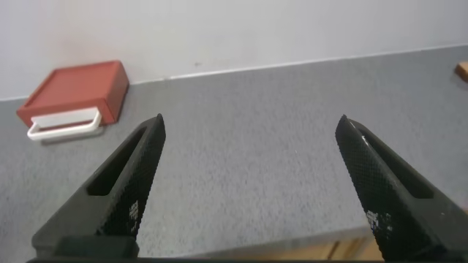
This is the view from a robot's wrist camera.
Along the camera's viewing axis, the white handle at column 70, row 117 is 21.9 in out.
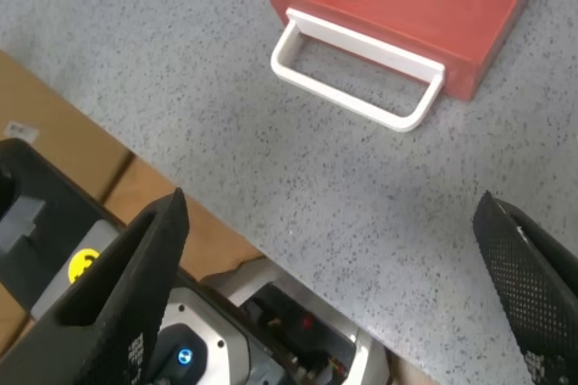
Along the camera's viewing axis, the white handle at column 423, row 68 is 12.3 in out.
